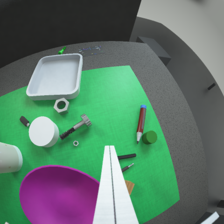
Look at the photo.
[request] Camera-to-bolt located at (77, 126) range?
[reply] 19.0 cm
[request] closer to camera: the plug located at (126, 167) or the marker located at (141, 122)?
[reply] The plug
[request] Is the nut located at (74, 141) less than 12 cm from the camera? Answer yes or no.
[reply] No
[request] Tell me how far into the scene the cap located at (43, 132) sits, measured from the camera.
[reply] 16.2 cm
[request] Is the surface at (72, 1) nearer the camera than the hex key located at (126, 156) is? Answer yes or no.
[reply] No
